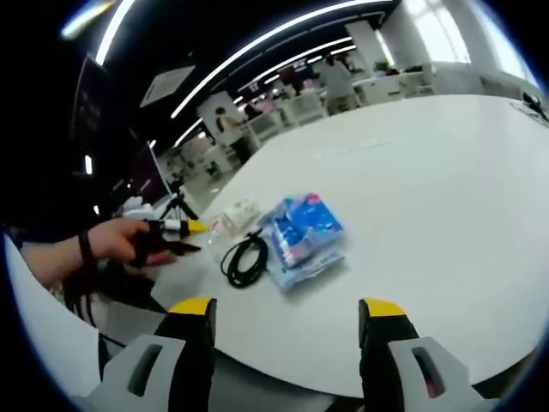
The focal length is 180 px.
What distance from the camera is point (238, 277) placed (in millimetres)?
313

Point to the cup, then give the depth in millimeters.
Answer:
(240, 210), 437 millimeters

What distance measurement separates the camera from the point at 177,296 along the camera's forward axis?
0.38 meters

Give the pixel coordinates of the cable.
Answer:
[244, 260]

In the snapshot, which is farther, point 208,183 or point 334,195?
point 208,183

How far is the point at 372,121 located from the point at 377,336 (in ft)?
2.61

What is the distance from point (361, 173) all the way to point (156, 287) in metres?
0.71

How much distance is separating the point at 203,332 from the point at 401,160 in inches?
18.61

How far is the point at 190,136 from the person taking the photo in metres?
4.14

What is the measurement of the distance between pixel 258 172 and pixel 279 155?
134mm

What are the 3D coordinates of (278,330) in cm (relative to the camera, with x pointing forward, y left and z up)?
(21.4, 0.6, -16.3)

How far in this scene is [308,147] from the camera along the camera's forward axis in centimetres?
71.1

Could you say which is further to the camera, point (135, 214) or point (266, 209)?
point (266, 209)

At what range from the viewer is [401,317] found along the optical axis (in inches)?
2.77

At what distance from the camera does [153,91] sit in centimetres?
188.6

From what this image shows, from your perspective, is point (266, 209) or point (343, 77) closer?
point (266, 209)

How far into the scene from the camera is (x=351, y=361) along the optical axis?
0.14 metres

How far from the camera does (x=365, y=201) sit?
1.055 ft

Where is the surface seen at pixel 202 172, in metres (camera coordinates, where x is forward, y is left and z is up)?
(4.364, 2.102, 1.105)

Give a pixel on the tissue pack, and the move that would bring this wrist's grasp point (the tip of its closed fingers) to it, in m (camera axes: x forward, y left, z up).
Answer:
(304,232), offset (0.147, -0.023, 0.027)
